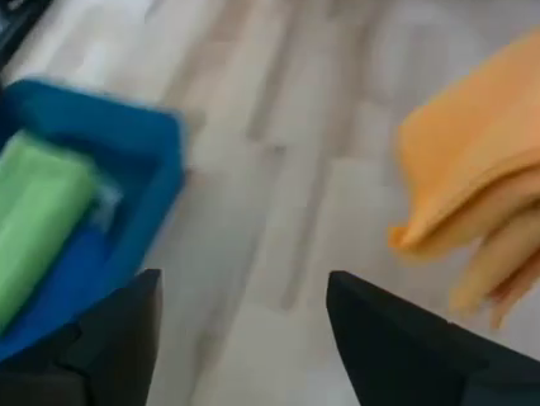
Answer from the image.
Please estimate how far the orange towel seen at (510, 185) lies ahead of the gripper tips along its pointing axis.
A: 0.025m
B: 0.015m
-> A
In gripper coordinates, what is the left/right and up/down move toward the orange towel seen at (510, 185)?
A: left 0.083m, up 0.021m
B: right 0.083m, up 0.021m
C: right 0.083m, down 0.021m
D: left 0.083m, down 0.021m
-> B
